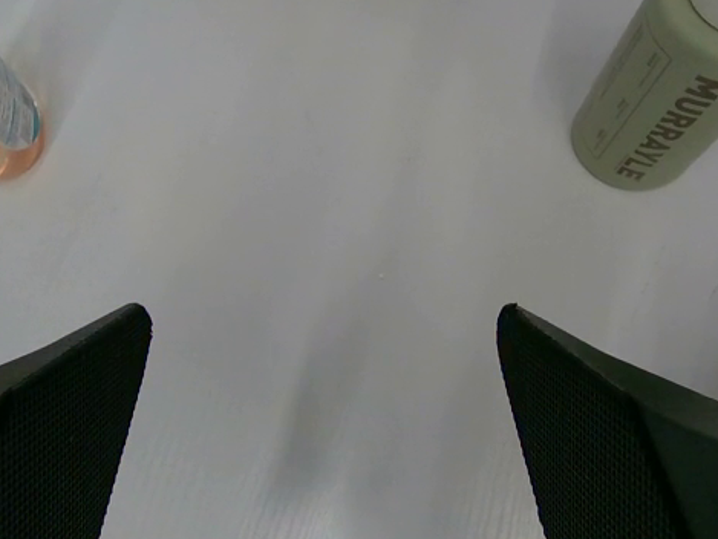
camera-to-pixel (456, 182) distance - 14.2 inches
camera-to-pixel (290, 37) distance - 15.6 inches
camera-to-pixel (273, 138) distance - 14.7 inches
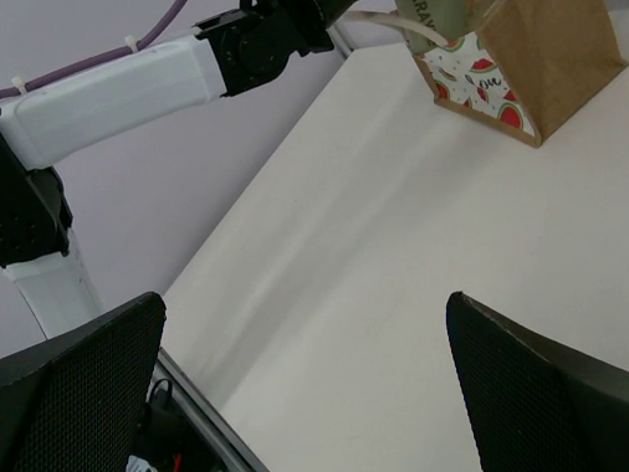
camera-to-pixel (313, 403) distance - 21.1 inches
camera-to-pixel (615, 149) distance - 19.5 inches
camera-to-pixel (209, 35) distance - 15.5 inches
